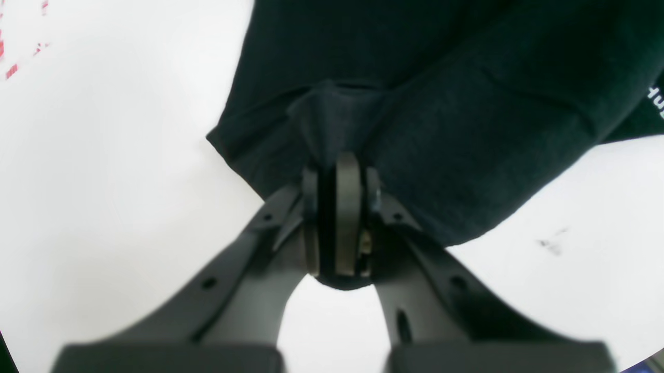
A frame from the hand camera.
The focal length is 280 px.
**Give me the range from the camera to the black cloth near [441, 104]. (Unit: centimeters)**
The black cloth near [441, 104] sits about 14.6 cm away.

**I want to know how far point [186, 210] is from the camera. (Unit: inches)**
8.4 in from the camera.

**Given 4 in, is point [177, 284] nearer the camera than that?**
No.

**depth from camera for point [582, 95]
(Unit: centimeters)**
That's 13.0 cm.

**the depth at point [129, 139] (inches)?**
About 8.5 in.

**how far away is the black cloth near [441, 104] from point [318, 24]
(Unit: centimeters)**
Close to 8.2 cm.

